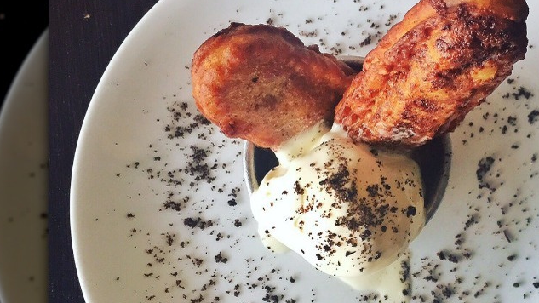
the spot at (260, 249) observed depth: 0.382 m
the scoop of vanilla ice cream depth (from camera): 0.346 m
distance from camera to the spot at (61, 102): 0.370 m
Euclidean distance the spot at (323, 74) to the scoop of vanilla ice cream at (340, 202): 0.051 m
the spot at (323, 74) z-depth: 0.355 m
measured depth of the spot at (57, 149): 0.371 m
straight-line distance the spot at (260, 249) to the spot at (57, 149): 0.094 m
